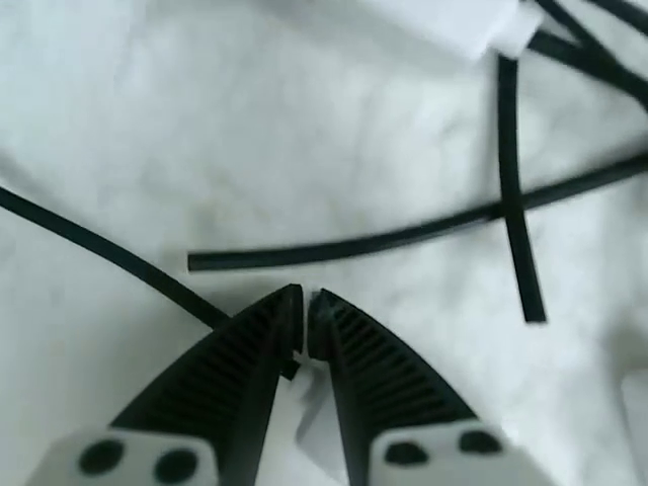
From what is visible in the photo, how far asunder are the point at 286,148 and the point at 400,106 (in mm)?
36

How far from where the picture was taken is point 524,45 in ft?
0.42

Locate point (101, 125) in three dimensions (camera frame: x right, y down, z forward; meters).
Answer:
(-0.068, -0.035, 0.146)

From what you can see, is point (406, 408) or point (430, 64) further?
point (430, 64)

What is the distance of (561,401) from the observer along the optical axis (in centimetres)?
13.0

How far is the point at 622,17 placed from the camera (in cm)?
12.5

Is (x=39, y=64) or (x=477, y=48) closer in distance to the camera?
(x=477, y=48)

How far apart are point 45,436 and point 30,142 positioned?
0.10 meters

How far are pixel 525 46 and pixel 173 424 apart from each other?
129 millimetres

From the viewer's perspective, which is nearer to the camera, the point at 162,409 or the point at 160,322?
the point at 162,409

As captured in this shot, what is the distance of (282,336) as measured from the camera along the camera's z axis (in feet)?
0.38

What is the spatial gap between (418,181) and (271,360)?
0.07 m

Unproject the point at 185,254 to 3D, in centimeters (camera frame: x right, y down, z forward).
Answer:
(-4.1, 0.6, 14.2)

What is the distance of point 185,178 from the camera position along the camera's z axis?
142 mm

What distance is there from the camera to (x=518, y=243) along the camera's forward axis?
124 mm

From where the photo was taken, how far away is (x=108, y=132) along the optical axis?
0.477 feet

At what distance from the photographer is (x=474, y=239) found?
133mm
